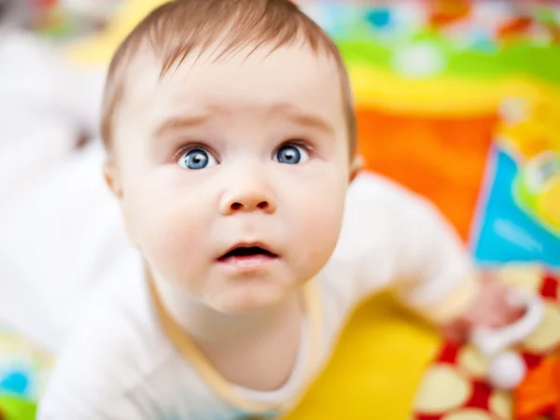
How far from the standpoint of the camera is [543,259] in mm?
851

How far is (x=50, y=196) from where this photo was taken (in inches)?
33.4

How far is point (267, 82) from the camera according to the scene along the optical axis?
41 centimetres

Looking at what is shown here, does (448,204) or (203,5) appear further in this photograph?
(448,204)

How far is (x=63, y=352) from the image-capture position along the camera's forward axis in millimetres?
589

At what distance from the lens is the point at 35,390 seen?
73 cm

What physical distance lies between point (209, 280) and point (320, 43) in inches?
7.0

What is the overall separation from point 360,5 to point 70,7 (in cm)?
60

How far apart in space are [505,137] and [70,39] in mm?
857

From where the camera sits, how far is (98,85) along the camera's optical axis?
1.04 metres

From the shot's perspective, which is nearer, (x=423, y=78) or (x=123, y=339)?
(x=123, y=339)

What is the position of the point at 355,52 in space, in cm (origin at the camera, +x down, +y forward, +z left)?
(-29, 120, -14)

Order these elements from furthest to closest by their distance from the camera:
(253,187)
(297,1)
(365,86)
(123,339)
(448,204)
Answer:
(297,1) → (365,86) → (448,204) → (123,339) → (253,187)

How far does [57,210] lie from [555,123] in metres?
0.75

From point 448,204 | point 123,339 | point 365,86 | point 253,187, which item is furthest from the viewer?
point 365,86

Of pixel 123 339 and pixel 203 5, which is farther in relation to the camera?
pixel 123 339

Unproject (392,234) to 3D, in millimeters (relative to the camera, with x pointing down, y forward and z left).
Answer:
(26, 684, -118)

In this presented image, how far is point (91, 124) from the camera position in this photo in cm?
106

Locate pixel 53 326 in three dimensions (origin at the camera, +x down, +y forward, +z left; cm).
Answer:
(14, 79, 27)

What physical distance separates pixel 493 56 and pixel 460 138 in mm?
240

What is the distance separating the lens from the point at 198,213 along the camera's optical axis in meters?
0.40

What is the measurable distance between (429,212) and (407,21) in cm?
63

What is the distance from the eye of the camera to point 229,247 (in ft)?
1.32
